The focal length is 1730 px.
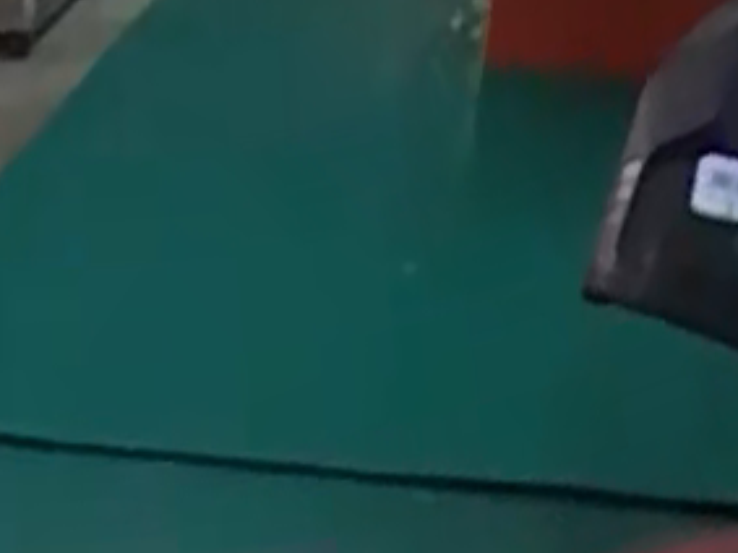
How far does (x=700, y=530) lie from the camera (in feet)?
1.829

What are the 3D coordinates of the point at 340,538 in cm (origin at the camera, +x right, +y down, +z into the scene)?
(-0.9, 8.6, 57.0)

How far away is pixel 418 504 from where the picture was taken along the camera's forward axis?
58.4cm

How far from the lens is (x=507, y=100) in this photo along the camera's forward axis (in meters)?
1.148

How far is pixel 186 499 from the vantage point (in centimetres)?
58.1

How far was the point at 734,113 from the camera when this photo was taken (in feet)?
1.254

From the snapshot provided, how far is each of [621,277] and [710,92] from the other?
47 mm

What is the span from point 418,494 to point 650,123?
0.222 m

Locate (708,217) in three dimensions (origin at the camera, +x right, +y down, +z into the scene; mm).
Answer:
(75, -13, 382)

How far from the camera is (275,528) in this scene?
1.904ft

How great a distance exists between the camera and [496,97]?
1.136m

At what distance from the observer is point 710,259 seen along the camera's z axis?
0.390 m

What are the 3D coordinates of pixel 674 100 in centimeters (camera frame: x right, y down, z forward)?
(7.0, -4.1, 39.8)

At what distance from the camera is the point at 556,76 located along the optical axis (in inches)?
45.93
